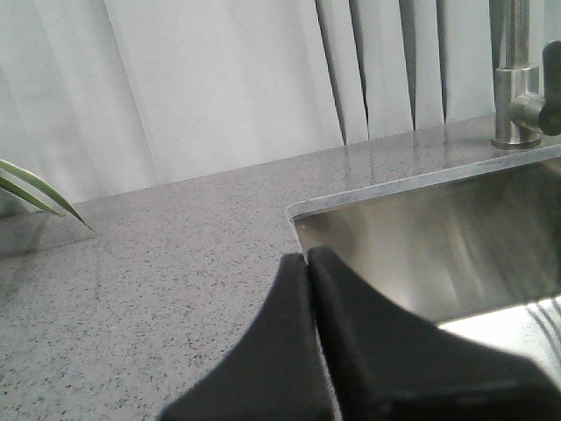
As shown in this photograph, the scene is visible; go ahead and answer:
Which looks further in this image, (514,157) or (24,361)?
(514,157)

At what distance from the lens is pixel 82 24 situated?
0.573m

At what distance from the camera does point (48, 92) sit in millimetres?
597

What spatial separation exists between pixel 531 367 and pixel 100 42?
63.1 cm

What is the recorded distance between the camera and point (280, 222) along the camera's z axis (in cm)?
43.5

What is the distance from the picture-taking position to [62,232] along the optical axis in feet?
1.703

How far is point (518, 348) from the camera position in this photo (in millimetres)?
489

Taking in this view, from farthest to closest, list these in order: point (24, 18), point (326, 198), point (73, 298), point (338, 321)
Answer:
point (24, 18)
point (326, 198)
point (73, 298)
point (338, 321)

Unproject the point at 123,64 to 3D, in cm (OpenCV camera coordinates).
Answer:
(-20.4, -17.7, 60.2)

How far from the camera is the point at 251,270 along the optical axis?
1.157 ft

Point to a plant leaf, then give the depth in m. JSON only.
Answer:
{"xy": [40, 184], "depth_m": 0.487}

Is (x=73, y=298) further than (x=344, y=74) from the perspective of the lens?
No

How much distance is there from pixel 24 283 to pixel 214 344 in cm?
24.0

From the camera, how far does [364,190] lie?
0.480m

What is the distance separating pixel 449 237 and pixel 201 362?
0.370 meters

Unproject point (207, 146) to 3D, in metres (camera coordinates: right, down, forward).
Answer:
(-0.095, -0.068, 0.650)

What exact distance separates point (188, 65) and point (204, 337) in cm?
43.0

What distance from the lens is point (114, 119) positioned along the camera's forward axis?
2.044 ft
